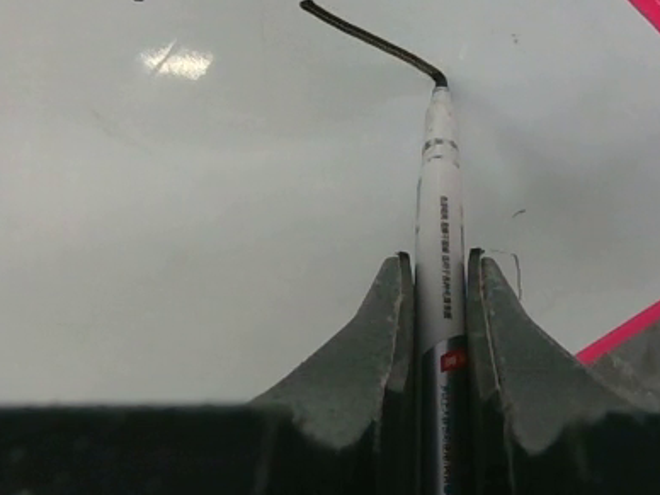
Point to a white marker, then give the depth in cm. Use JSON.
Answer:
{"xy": [438, 162], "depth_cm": 16.0}

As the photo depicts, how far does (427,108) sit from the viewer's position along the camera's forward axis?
0.622 feet

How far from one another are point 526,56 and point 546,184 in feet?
0.128

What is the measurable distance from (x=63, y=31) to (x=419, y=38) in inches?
3.58

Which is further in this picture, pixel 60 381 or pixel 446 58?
pixel 60 381

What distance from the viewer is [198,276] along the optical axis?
24.6 cm

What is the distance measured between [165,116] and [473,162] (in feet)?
0.278

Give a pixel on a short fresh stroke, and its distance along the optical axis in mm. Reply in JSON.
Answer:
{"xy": [366, 38], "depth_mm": 181}

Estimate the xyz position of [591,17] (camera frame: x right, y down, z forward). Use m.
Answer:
(0.062, -0.055, 0.165)

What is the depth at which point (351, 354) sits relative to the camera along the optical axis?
3.77 inches

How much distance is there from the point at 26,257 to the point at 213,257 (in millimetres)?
62

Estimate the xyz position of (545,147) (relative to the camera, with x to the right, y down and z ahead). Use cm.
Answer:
(5.8, -2.7, 19.0)

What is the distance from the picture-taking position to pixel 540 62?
0.175m

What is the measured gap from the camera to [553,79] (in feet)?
0.582

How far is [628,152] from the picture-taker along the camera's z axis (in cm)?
18.6

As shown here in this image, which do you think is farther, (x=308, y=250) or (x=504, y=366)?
(x=308, y=250)

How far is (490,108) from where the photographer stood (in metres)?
0.186

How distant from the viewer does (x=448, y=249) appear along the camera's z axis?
0.450 ft

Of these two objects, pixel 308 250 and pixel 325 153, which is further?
pixel 308 250
